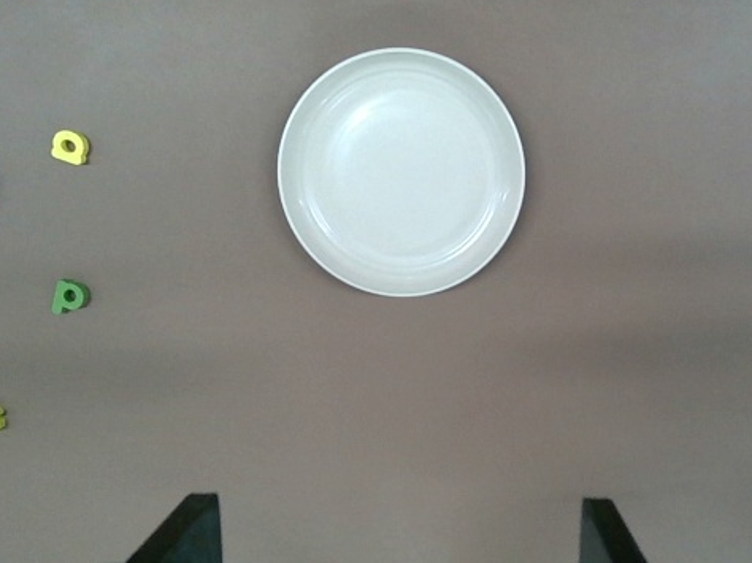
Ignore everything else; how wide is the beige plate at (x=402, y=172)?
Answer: 19.9 centimeters.
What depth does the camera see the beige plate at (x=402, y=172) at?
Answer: 51.1 centimeters.
